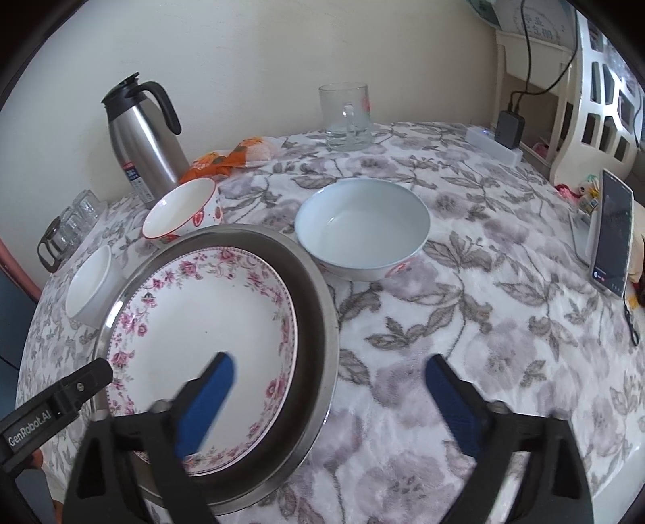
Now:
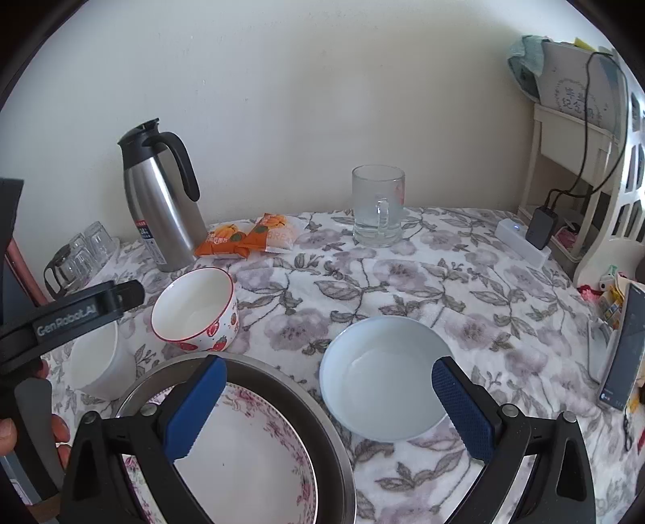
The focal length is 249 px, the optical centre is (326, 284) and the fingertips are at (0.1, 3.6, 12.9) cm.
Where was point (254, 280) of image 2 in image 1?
[236, 189]
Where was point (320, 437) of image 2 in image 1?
[297, 269]
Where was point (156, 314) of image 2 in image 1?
[146, 222]
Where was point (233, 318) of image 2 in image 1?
[217, 212]
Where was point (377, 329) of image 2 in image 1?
[351, 189]
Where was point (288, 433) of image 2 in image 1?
[266, 275]
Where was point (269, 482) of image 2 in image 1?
[252, 342]
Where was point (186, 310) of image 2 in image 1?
[172, 213]
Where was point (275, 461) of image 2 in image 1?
[257, 315]
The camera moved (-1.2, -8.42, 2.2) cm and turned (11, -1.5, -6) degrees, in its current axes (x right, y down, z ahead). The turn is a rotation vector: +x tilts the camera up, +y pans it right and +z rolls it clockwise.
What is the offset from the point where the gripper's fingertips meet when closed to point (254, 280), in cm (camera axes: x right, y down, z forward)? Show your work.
Same point in image 1: (236, 189)
Lens distortion: too large to triangulate
Depth ≈ 33.9 cm
Right of the camera ≈ -10.2 cm
Down from the camera ≈ -0.5 cm
Offset = (right, down, depth) − fingertips = (-10.2, -0.5, 33.9) − (0.1, 3.6, 12.9) = (-10.3, -4.1, 21.0) cm
Between the fingers? no
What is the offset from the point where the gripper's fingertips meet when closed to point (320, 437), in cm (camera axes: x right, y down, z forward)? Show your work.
Same point in image 1: (297, 269)
Lens distortion: too large to triangulate
Depth ≈ 14.6 cm
Right of the camera ≈ -0.5 cm
Down from the camera ≈ 10.4 cm
Offset = (right, down, depth) − fingertips = (-0.5, 10.4, 14.6) − (0.1, 3.6, 12.9) = (-0.6, 6.8, 1.7) cm
Between the fingers? no
